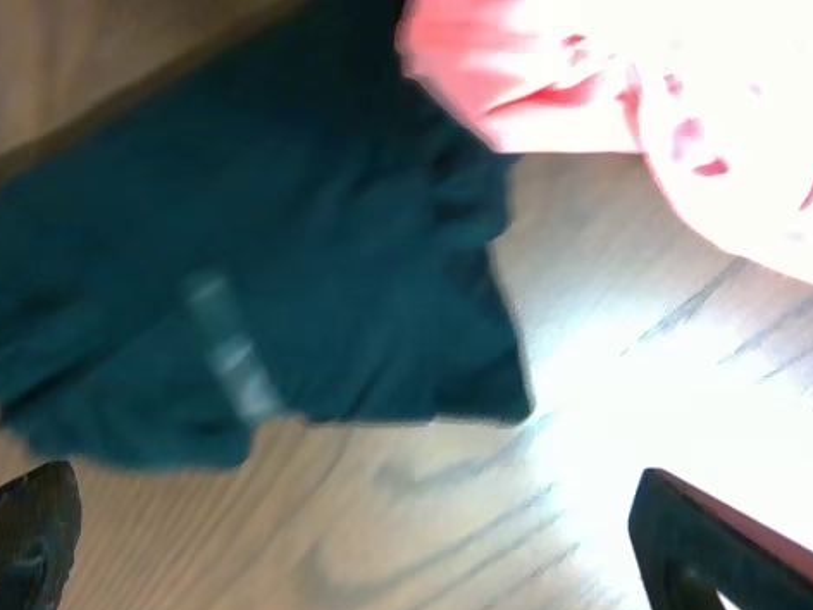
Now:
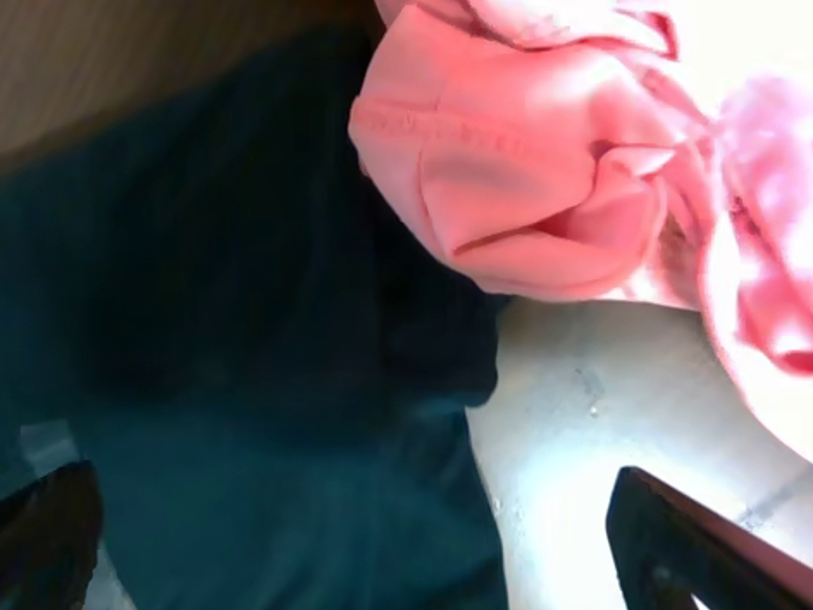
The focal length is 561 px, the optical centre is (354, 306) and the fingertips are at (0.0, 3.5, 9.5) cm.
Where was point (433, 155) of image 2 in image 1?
[472, 53]
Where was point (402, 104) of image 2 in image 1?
[444, 23]
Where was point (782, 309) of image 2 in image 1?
[691, 140]
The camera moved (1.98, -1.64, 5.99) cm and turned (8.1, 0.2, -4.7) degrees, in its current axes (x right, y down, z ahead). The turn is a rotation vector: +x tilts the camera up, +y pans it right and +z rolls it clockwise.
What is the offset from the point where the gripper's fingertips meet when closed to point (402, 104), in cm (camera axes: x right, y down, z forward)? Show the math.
Same point in image 1: (444, 23)
Lens distortion: small
Without the rotation = (444, 23) rotated by (-8.1, -0.2, 4.7) degrees = (455, 124)
Disparity in x = 455 − 402 = 53 px
Pixels from centre = 455 − 354 = 101 px
Depth = (focal length × move right − pixels from centre × move ahead) / disparity = (561 × 1.98 − 101 × 5.99) / 53 = (1110.78 − 604.99) / 53 = 505.79 / 53 = 9.5 cm
Right of the camera = (x − centre x) × depth / focal length = (402 − 354) × 9.5 / 561 = 0.8 cm
Down from the camera = (y − centre y) × depth / focal length = (104 − 306) × 9.5 / 561 = -3.4 cm
From the fingertips = (right, down, depth) − fingertips = (0.8, -3.4, 9.5) − (0.0, 3.5, 9.5) = (0.8, -6.9, 0.0) cm
Would closing now pinch that exact spot? no
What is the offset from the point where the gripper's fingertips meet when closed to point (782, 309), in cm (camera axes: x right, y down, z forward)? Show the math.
Same point in image 1: (691, 140)
Lens distortion: small
Without the rotation = (691, 140) rotated by (-8.1, -0.2, 4.7) degrees = (688, 250)
Disparity in x = 688 − 782 = -94 px
Pixels from centre = 688 − 354 = 334 px
Depth = (focal length × move right − pixels from centre × move ahead) / disparity = (561 × 1.98 − 334 × 5.99) / (-94) = (1110.78 − 2000.66) / (-94) = -889.88 / (-94) = 9.5 cm
Right of the camera = (x − centre x) × depth / focal length = (782 − 354) × 9.5 / 561 = 7.2 cm
Down from the camera = (y − centre y) × depth / focal length = (309 − 306) × 9.5 / 561 = 0.1 cm
From the fingertips = (right, down, depth) − fingertips = (7.2, 0.1, 9.5) − (0.0, 3.5, 9.5) = (7.2, -3.4, 0.0) cm
Would closing now pinch that exact spot? no
